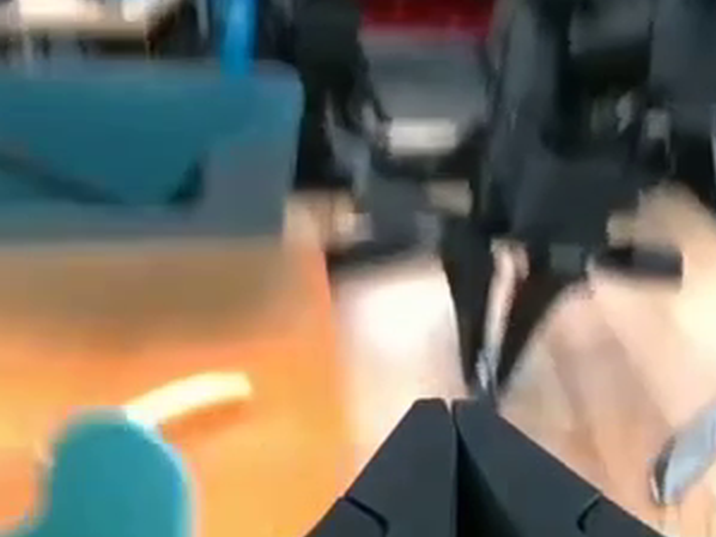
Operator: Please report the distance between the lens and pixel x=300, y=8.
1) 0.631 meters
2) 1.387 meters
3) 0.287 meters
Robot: 1
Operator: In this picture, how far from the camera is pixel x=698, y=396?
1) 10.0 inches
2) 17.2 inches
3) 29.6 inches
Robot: 2
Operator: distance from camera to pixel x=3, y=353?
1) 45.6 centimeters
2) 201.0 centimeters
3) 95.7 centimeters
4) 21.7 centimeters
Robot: 1
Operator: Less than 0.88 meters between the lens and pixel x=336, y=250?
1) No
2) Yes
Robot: 2
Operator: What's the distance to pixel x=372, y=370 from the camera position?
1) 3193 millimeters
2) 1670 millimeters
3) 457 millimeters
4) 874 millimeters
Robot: 3
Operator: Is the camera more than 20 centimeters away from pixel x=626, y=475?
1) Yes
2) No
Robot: 1
